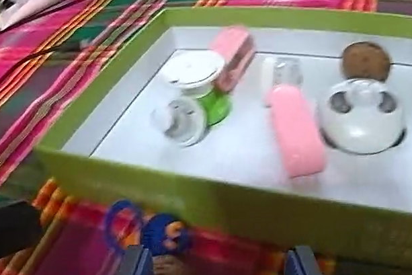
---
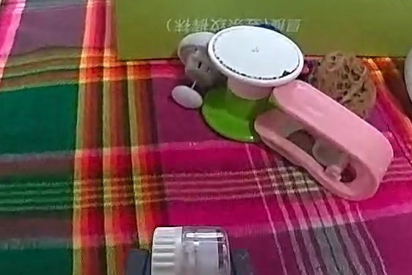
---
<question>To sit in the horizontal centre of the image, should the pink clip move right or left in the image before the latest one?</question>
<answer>Left</answer>
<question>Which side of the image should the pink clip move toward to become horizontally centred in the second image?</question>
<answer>Left</answer>
